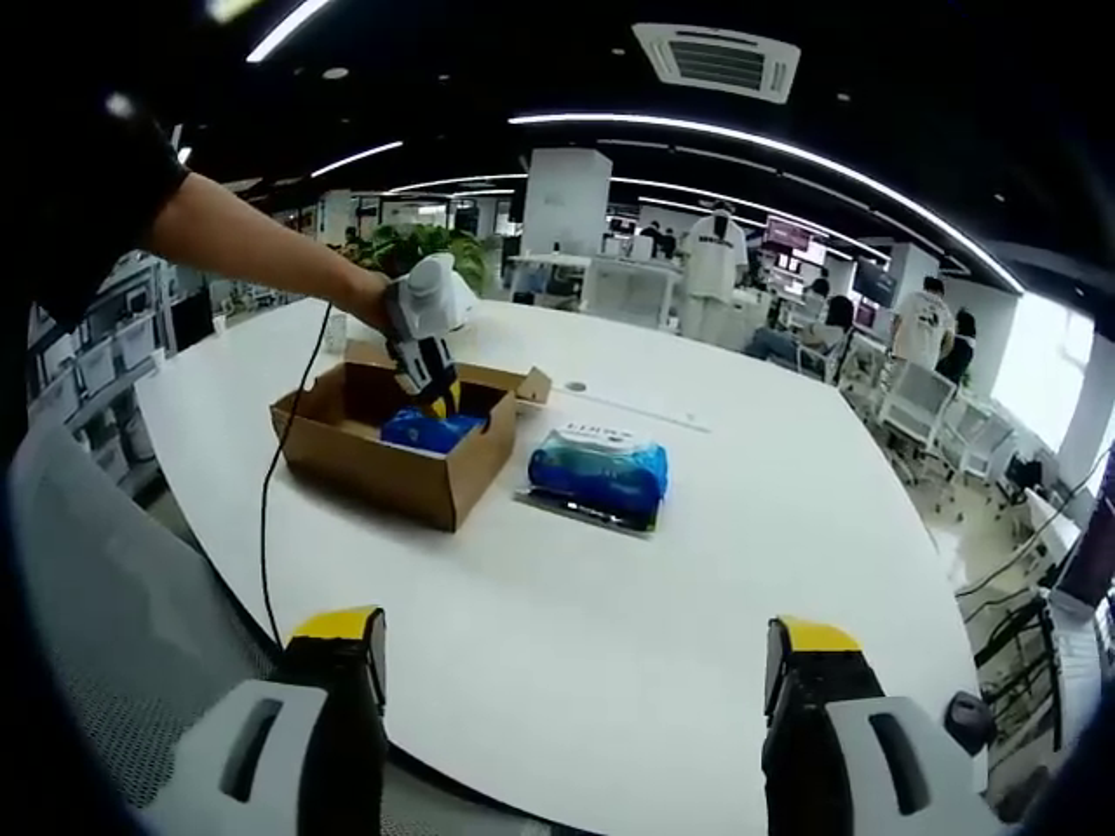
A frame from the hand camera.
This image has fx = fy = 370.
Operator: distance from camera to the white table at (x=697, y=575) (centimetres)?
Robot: 33.3 centimetres.
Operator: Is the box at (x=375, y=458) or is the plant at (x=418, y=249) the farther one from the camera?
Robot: The plant.
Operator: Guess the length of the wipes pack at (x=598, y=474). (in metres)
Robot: 0.143 metres.
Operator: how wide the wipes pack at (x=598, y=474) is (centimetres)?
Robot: 8.8 centimetres.
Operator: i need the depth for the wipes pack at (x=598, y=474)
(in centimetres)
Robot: 38.0 centimetres.
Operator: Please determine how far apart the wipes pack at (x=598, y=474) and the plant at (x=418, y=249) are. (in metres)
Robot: 0.625 metres.
